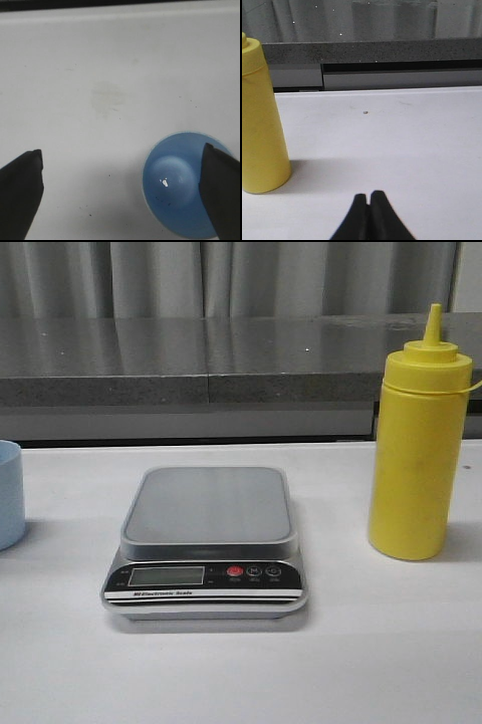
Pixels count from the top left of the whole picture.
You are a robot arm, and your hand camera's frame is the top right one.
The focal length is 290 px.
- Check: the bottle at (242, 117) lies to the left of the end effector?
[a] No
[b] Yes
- b
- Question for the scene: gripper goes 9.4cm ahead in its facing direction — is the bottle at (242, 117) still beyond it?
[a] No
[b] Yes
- b
